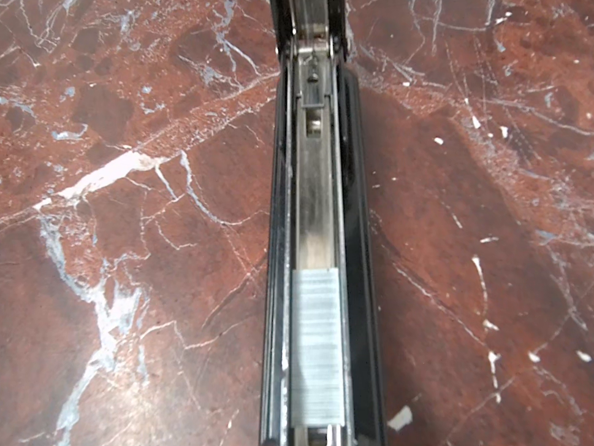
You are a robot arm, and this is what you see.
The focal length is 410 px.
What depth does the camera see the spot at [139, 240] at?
Its depth is about 160 mm.
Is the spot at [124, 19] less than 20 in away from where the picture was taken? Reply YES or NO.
YES
